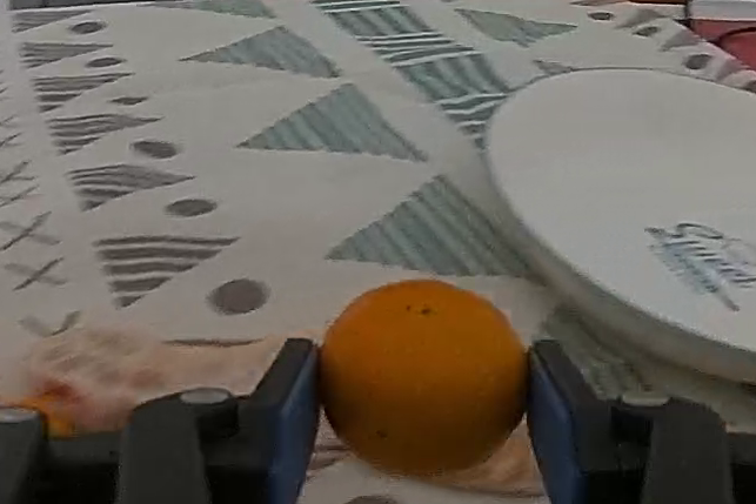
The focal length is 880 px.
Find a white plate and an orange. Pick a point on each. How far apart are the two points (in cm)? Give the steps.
White plate: at (695, 213), depth ~ 36.7 cm
Orange: at (421, 367), depth ~ 13.4 cm
Gap across the image ~ 11.6 cm
Depth gap = 36.7 - 13.4 = 23.3 cm
Straight-line distance = sqrt(gap across the image**2 + depth gap**2) = sqrt(11.6**2 + 23.3**2) = 26.0 cm
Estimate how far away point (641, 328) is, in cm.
26.0
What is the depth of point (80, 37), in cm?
43.5
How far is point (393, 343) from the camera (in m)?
0.137
